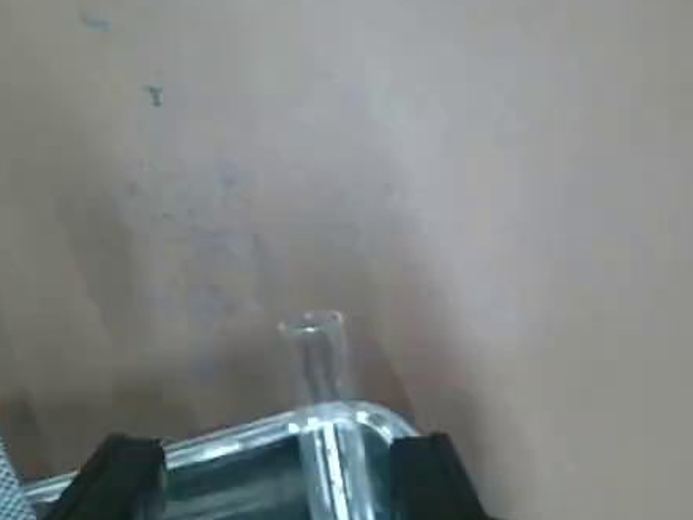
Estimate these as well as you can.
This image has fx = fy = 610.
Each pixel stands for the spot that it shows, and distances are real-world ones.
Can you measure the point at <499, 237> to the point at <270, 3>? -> 111 mm
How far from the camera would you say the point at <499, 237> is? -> 207 mm
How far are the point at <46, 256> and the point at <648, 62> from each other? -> 214 mm
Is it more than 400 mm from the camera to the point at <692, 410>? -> no
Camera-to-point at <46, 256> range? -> 207 mm
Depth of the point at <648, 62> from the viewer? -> 207 mm
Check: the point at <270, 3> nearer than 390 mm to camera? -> yes
